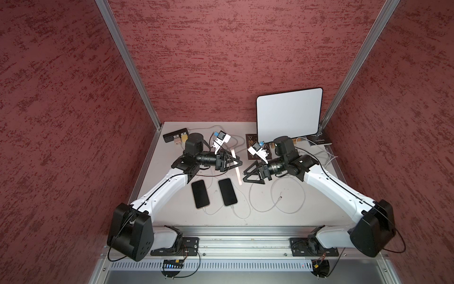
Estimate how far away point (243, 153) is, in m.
1.078
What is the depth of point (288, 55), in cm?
88.7
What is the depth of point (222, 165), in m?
0.629
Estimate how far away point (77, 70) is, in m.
0.616
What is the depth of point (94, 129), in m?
0.693
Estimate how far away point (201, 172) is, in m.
0.995
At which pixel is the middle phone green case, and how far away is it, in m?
(227, 189), 0.915 m
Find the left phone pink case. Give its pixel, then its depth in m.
(199, 189), 0.928 m
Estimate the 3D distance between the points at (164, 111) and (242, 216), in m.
0.851
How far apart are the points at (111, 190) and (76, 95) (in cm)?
42.9
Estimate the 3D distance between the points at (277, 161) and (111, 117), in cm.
76.3
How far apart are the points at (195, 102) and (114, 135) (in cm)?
50.1
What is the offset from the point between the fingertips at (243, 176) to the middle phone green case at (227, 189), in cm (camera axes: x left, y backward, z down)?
7.3, -23.3, 12.0
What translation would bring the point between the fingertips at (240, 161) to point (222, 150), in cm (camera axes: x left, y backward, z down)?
7.3, -2.0, -4.4
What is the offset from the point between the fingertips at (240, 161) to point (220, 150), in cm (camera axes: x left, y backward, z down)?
8.1, -0.7, -4.4
